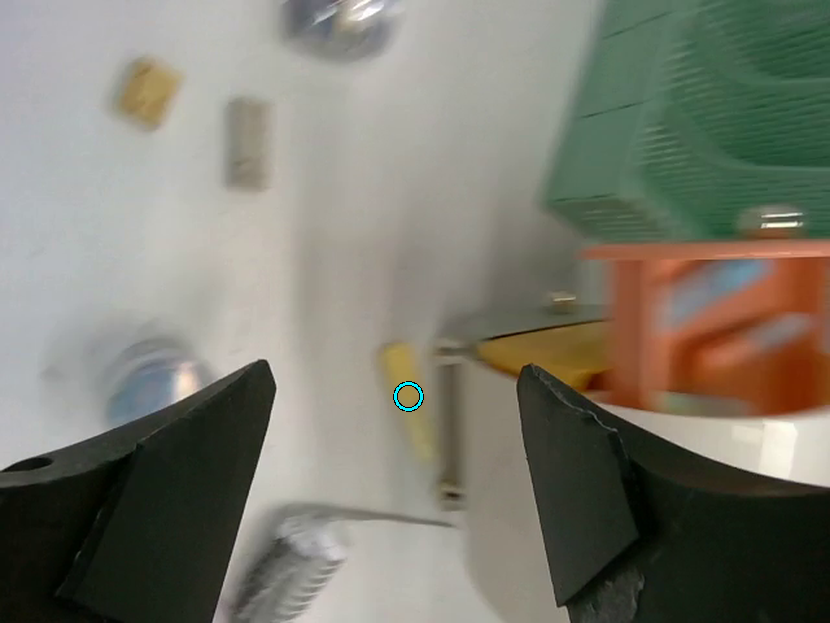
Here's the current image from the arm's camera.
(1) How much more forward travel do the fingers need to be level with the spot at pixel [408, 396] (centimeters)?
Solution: 12.0 cm or so.
